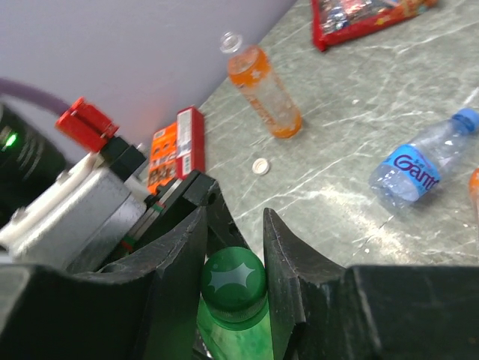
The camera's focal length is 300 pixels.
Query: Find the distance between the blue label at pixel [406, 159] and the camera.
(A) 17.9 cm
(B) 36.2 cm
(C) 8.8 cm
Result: (B)
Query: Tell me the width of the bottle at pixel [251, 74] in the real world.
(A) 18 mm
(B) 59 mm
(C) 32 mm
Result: (B)
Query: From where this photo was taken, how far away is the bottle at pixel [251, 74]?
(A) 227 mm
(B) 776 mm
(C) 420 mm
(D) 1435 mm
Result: (C)
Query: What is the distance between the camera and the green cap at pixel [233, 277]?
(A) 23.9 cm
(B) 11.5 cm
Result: (B)
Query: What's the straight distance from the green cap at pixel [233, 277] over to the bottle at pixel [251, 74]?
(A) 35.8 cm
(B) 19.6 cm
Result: (A)
